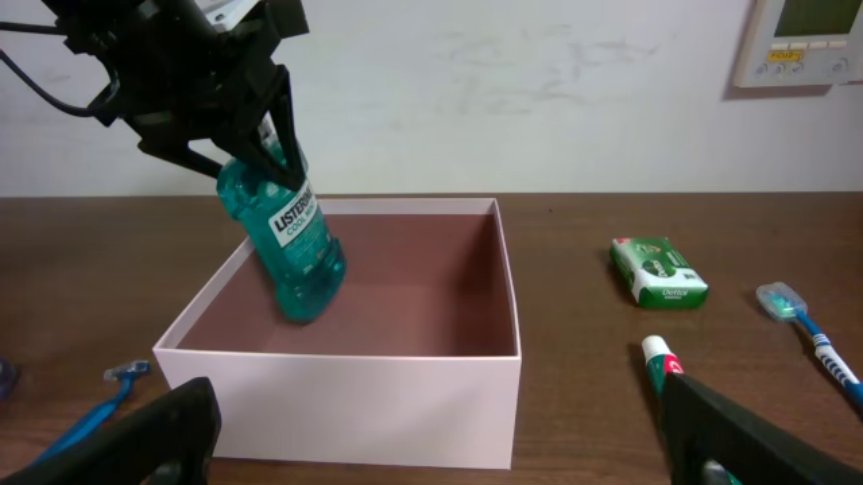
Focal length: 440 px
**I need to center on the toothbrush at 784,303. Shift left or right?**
Hmm, right.

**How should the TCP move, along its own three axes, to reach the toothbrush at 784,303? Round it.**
The TCP reaches the toothbrush at 784,303 after a tool-frame translation of 30 centimetres to the right, 13 centimetres down and 24 centimetres forward.

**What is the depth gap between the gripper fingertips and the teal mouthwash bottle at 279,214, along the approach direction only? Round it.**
Estimated 21 centimetres.

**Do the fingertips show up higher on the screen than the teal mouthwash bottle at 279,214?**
No.

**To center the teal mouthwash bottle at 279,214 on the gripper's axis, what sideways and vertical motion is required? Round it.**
You'd move 10 centimetres to the left and 4 centimetres down.

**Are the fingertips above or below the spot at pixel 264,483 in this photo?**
In the photo, the fingertips are above the spot at pixel 264,483.

